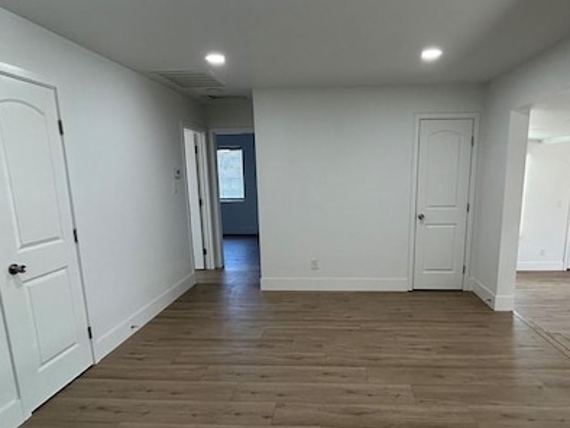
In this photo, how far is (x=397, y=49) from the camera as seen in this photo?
9.70ft

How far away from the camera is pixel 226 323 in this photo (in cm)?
376

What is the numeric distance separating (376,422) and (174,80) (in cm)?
385

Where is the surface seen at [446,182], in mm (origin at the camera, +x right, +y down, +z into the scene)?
(1985, -361, 4363)

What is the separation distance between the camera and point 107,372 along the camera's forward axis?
9.46ft

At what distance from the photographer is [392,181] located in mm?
4433

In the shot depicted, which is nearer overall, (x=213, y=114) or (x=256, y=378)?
(x=256, y=378)

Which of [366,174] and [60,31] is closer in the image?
[60,31]

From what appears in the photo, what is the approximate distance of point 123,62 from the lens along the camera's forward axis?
140 inches

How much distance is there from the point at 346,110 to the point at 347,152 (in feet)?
1.57

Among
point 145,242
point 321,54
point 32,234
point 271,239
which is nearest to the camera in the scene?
point 32,234

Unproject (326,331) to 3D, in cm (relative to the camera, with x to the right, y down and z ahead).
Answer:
(41, 114, 341)

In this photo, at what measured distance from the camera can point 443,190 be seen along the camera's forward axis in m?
4.38

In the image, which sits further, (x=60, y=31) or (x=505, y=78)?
(x=505, y=78)

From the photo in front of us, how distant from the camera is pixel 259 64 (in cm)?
346

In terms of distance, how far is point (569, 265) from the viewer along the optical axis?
229 inches

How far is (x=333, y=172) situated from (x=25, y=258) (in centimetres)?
313

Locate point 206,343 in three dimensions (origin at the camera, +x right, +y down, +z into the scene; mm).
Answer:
(-679, 1171, 3300)

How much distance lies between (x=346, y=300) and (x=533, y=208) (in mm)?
3937

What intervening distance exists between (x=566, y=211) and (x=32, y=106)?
7.10 meters

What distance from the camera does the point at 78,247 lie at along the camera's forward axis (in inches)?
116

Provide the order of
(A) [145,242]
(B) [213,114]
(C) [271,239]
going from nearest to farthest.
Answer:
1. (A) [145,242]
2. (C) [271,239]
3. (B) [213,114]

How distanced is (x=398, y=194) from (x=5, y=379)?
3.92m
